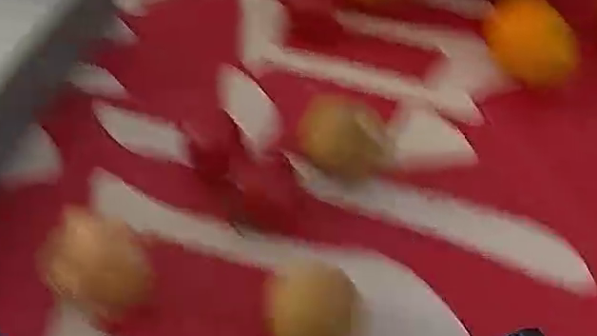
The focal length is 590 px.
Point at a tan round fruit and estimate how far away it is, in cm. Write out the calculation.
Position in the image: (310, 299)
Edges: (267, 313), (359, 313)
Apparent size = 359 - 267 = 92 px
Actual size: about 2.4 cm
Depth = focal length * actual size / apparent size = 590 * 2.4 / 92 = 15.4 cm
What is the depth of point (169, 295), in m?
0.175
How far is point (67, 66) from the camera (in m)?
0.226
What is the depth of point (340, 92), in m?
0.221
